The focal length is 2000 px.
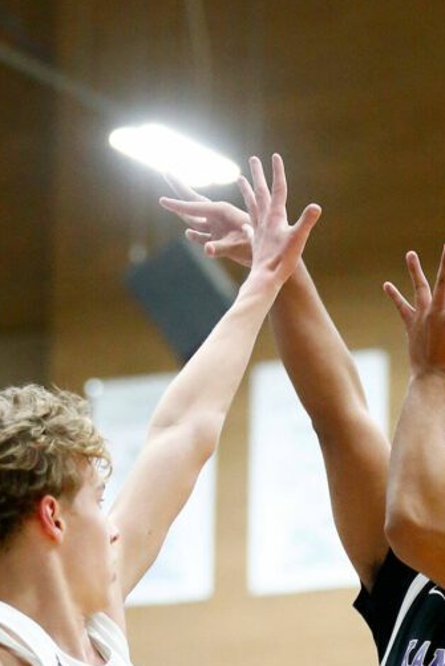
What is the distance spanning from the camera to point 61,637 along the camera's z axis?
11.4 feet

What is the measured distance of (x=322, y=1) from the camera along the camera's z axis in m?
16.5

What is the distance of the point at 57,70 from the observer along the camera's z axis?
57.0 feet

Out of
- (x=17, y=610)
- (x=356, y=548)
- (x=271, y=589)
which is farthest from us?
(x=271, y=589)

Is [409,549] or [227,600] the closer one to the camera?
[409,549]

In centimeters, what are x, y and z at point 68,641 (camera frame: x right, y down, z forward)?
(-27, 54, 350)

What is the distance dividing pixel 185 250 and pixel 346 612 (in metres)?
3.86

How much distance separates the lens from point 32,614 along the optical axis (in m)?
3.48

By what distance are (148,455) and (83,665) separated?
0.76 meters

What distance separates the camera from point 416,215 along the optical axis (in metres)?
15.8

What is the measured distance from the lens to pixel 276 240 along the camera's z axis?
4371 millimetres

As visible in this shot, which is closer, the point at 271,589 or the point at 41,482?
the point at 41,482

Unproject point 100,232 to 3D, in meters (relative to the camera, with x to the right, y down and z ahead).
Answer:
(-1.05, -0.86, 17.21)

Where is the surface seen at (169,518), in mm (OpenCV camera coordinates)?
(-109, 381, 4093)

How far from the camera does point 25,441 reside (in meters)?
3.49

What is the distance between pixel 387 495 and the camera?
12.2 ft

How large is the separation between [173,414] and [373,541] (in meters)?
0.53

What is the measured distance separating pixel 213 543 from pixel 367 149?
3406mm

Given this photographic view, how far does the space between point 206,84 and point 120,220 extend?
1.38 m

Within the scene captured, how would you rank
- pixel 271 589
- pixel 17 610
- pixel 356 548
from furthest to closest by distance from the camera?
pixel 271 589, pixel 356 548, pixel 17 610

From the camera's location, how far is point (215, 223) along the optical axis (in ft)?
14.9

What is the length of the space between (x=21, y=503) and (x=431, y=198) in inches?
494

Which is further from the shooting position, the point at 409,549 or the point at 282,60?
the point at 282,60
